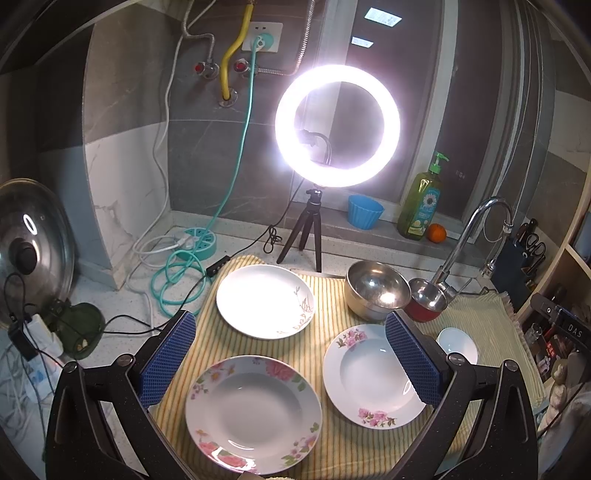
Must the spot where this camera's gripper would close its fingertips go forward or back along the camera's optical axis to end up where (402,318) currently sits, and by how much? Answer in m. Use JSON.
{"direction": "back", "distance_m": 0.037}

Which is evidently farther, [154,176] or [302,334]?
[154,176]

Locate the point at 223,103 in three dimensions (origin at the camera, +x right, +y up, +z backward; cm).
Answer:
(-16.4, 34.1, -45.2)

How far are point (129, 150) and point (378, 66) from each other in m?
0.687

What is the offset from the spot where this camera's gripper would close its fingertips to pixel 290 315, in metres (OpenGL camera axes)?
(-0.001, -0.095, -0.276)

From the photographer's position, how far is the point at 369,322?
41.5 cm

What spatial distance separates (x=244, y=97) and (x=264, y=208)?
0.297 meters

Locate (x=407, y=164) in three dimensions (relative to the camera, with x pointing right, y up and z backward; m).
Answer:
(0.378, 0.262, -0.634)

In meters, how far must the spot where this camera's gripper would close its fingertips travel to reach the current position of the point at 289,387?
0.222

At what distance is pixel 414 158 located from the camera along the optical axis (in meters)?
0.609

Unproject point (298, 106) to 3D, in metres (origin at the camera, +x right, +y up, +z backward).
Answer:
(0.013, 0.254, -0.360)

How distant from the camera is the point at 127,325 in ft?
1.103

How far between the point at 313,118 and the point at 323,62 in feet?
0.569

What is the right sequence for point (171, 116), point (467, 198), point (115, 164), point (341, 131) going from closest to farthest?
point (115, 164) → point (171, 116) → point (341, 131) → point (467, 198)

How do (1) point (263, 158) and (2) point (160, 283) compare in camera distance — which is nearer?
(2) point (160, 283)

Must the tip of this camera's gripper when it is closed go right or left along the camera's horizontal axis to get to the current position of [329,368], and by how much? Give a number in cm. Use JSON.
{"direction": "right", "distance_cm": 5.9}

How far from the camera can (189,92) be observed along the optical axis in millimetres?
430

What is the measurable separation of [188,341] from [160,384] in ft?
0.102

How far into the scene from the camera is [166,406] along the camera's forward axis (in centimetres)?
22.2

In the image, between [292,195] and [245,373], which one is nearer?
[245,373]

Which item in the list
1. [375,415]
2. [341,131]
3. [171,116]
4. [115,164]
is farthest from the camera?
[341,131]

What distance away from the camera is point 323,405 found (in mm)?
274

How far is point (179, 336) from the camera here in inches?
3.48

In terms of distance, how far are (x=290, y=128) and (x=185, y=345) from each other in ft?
1.294

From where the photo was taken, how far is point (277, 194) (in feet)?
1.910

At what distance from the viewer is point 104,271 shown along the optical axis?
0.376m

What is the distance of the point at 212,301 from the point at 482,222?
0.970 meters
